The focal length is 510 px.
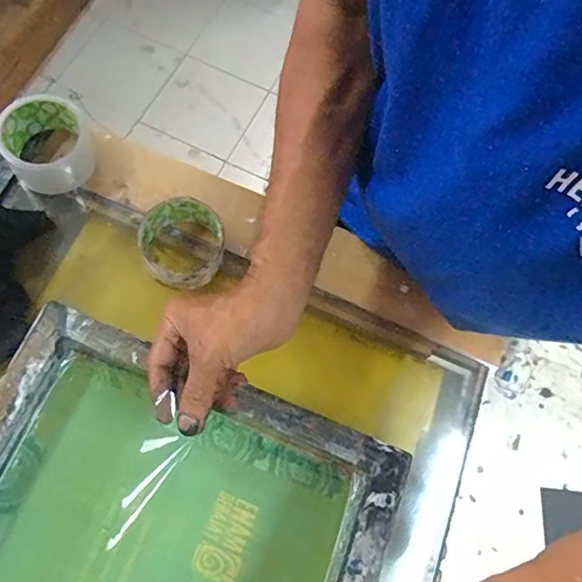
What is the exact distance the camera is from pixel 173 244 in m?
0.534

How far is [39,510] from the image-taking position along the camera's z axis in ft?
1.344

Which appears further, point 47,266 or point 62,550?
point 47,266

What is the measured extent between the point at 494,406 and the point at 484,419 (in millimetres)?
17

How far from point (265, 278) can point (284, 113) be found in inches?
5.28

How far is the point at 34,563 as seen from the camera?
39.6 centimetres

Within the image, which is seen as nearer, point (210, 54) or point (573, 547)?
point (573, 547)

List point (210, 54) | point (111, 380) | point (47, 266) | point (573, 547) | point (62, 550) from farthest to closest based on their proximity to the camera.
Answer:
1. point (210, 54)
2. point (47, 266)
3. point (111, 380)
4. point (62, 550)
5. point (573, 547)

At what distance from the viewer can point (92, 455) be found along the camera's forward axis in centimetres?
43.4

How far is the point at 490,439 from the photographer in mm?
503

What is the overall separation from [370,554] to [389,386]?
18.6 cm

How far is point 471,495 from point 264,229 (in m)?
0.317

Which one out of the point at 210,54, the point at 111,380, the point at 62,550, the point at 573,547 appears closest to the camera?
the point at 573,547

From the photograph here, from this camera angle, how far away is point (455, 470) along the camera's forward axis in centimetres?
49.5

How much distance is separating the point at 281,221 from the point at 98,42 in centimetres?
155.0

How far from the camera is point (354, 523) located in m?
0.430

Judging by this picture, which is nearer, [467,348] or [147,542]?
[147,542]

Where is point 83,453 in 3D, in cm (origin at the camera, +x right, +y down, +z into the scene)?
(-18.6, 14.4, 43.3)

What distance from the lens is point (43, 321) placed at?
17.14 inches

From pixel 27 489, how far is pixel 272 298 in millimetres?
275

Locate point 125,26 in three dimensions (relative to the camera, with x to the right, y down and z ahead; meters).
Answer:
(-0.546, -0.865, 1.629)

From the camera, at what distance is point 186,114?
60.54 inches

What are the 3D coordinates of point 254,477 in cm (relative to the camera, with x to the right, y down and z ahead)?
(-3.4, 16.9, 45.6)
